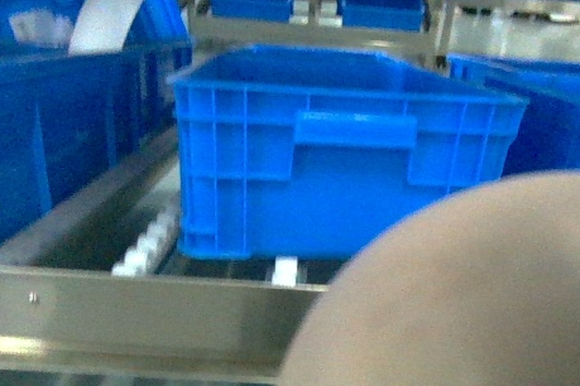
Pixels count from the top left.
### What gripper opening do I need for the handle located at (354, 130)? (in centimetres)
Maybe 2.8 cm.

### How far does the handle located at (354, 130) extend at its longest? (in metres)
About 0.106 m, I think.

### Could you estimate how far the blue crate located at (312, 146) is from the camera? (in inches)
Estimated at 17.9 in.

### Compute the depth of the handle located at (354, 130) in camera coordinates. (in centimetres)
The depth is 43.6 cm.

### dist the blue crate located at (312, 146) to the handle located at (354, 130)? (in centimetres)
It comes to 4.2 cm.

